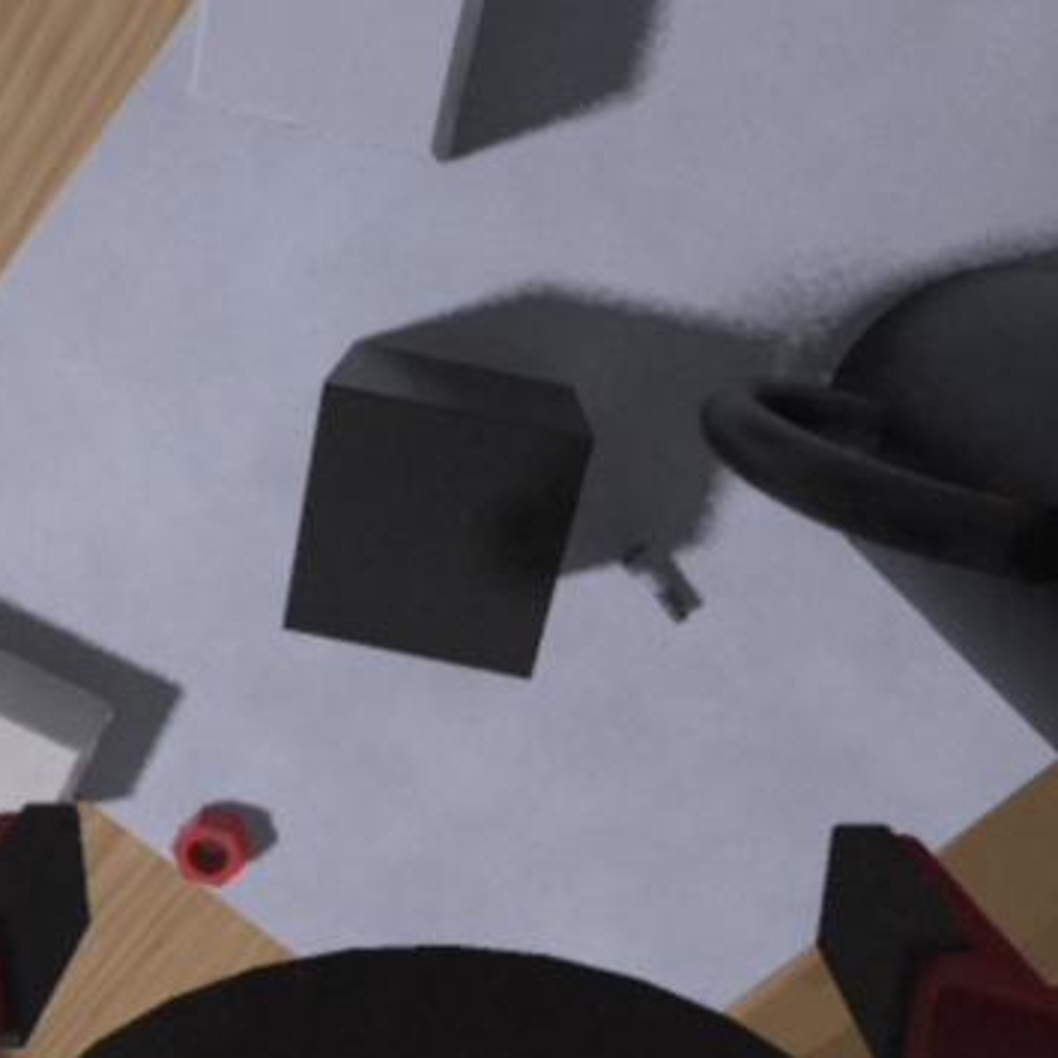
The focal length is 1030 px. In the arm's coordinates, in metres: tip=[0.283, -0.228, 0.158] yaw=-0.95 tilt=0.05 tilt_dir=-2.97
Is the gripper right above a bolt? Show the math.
Bolt: pixel (653, 578)
Going straight down, the gripper lands at: (461, 633)
Gap right in the image ~ 0.040 m
Gap up in the image ~ -0.004 m
Image right, in the arm's axes = (cos(yaw), sin(yaw)) = (cos(-0.95), sin(-0.95)) = (0.582, -0.813)
Image up, in the arm's axes = (-sin(yaw), cos(yaw)) = (0.813, 0.582)
Move = gap right * image right + gap up * image up = 0.040 * (0.582, -0.813) + (-0.004) * (0.813, 0.582) = (0.020, -0.035) m
Goal = tip + move = (0.283, -0.228) + (0.020, -0.035) = (0.303, -0.263) m
Length of the move = sqrt(0.020**2 + (-0.035)**2) = 0.040 m
Lined up (within 0.02 m)? 0.040 >= 0.02, so no
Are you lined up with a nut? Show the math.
Nut: pixel (210, 862)
Going straight down, the gripper lands at: (461, 633)
Gap right in the image ~ -0.061 m
Gap up in the image ~ -0.084 m
Image right, in the arm's axes = (cos(yaw), sin(yaw)) = (cos(-0.95), sin(-0.95)) = (0.582, -0.813)
Image up, in the arm's axes = (-sin(yaw), cos(yaw)) = (0.813, 0.582)
Move = gap right * image right + gap up * image up = -0.061 * (0.582, -0.813) + (-0.084) * (0.813, 0.582) = (-0.104, 0.001) m
Goal = tip + move = (0.283, -0.228) + (-0.104, 0.001) = (0.179, -0.227) m
Length of the move = sqrt((-0.104)**2 + 0.001**2) = 0.104 m
Lined up (within 0.02 m)? 0.104 >= 0.02, so no
